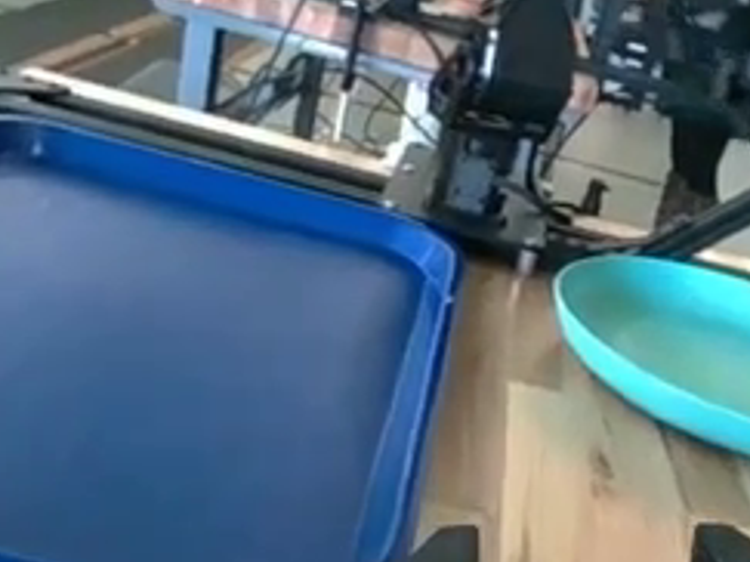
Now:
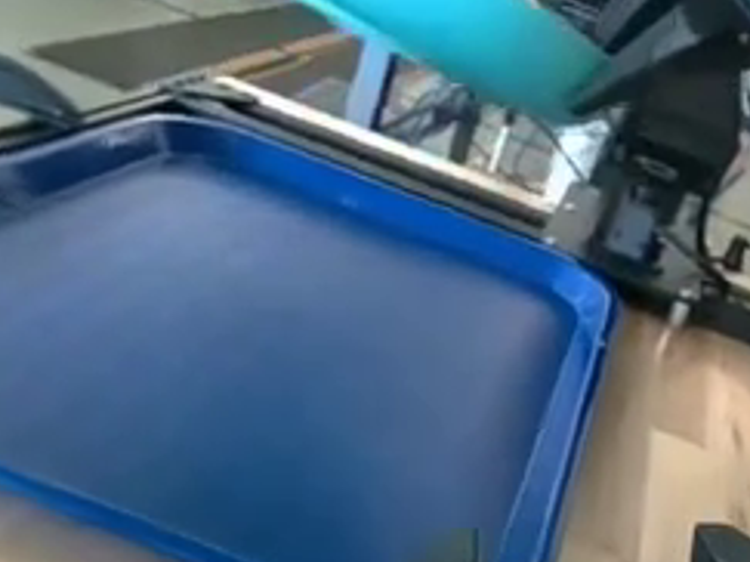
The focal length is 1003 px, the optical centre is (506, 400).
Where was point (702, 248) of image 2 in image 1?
[542, 193]
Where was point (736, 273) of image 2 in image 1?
[589, 217]
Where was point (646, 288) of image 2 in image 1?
[491, 241]
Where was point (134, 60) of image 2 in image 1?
out of view
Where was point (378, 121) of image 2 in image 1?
[212, 101]
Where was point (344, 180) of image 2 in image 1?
[172, 166]
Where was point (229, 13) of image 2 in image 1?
[43, 2]
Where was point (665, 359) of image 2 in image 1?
[517, 309]
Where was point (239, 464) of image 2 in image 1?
[76, 472]
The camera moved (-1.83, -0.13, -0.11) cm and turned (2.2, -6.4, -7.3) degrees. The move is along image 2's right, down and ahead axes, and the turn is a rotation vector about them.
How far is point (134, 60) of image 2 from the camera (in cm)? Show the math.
In image 1: out of view, so can't triangulate
Depth by eye ≈ 398.9 cm
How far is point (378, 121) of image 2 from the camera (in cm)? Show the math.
In image 1: (212, 101)
Lens distortion: small
Without the rotation = (212, 101) rotated by (-2.2, 6.4, 7.3) degrees = (369, 122)
Disparity in x = 369 - 378 = -9 px, too small to triangulate
Depth by eye ≈ 185.3 cm
